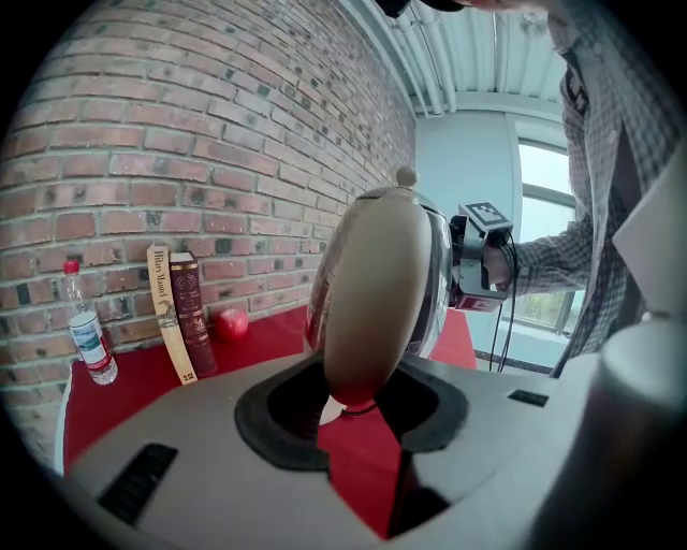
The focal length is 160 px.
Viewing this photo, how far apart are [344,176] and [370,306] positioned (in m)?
0.748

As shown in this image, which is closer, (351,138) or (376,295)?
(376,295)

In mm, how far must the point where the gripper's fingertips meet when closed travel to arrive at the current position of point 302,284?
527

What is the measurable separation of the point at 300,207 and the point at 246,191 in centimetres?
19.1

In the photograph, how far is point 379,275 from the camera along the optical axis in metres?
0.067

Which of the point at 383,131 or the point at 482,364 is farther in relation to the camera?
the point at 482,364

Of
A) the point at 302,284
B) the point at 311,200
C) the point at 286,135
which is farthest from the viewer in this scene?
the point at 302,284

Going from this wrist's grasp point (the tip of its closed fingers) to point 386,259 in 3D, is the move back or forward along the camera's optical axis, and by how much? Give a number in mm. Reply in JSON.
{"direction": "back", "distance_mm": 43}

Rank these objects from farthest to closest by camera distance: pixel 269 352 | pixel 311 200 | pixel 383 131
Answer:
pixel 383 131 > pixel 311 200 > pixel 269 352

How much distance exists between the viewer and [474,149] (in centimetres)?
117.1

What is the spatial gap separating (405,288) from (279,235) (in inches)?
19.55

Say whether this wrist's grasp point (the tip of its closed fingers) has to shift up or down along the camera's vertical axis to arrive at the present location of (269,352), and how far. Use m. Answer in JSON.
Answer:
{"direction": "down", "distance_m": 0.135}

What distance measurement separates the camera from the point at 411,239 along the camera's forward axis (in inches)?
2.64

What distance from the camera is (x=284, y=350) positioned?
355 millimetres

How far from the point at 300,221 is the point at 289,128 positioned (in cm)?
31.6

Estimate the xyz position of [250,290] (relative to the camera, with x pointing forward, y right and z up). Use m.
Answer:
(0.439, -0.282, -0.055)

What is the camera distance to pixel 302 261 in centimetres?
58.5

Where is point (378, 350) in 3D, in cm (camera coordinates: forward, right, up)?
(6.9, 1.5, -3.6)

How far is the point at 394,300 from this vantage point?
66 mm

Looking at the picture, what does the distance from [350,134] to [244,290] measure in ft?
2.611

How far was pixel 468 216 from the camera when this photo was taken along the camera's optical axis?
7.50 inches

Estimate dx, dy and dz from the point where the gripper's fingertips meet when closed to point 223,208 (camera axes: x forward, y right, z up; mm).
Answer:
(221, -310, 209)

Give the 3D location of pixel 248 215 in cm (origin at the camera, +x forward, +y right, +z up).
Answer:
(39.0, -26.5, 15.4)

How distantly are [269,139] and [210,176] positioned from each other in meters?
0.206

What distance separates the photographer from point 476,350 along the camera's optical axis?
4.445 feet

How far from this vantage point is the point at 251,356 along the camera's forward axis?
31.2 cm

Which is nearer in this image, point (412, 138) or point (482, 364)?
point (482, 364)
